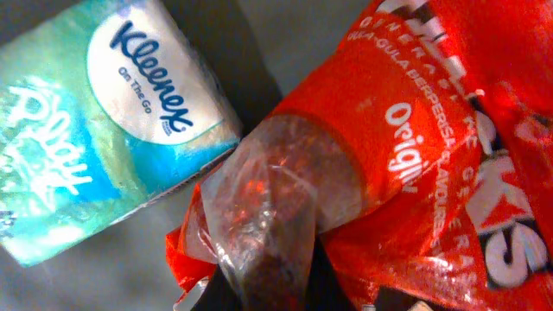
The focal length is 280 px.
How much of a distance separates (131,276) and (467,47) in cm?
15.4

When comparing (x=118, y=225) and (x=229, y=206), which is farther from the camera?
(x=118, y=225)

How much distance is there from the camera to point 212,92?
0.07m

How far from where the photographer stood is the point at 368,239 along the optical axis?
0.09m

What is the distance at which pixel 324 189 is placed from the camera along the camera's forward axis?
3.22 inches

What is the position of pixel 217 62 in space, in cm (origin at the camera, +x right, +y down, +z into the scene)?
(-2.1, -3.2, 9.6)

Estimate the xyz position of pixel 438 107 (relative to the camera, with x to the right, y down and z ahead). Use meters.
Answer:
(0.053, -0.016, 0.091)

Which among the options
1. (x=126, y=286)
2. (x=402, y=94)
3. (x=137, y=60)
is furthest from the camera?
(x=126, y=286)

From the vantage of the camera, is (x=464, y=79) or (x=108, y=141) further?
(x=464, y=79)

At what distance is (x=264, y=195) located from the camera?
7.7cm

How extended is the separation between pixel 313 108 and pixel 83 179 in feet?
0.22

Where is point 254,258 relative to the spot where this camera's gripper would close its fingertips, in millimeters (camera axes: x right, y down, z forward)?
(-5, -7, -24)

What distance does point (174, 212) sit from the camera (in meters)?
0.11

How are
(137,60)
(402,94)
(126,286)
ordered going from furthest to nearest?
(126,286)
(402,94)
(137,60)

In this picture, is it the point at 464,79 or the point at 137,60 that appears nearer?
the point at 137,60

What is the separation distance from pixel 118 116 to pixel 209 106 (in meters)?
0.02

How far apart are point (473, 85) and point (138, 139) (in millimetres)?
114

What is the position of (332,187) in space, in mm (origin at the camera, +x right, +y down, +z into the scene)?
(16, 9, 82)

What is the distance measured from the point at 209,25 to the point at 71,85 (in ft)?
0.15

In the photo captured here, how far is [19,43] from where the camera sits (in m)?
0.06

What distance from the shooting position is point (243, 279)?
70 millimetres

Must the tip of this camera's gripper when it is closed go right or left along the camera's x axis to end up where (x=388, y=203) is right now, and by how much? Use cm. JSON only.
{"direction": "right", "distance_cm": 3.7}

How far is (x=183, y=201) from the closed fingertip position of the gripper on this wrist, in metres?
0.04

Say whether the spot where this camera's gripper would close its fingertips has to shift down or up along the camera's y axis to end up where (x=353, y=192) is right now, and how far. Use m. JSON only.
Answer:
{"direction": "up", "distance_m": 0.023}

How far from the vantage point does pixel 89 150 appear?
70 mm

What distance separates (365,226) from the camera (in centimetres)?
9.0

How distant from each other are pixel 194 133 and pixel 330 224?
0.05 meters
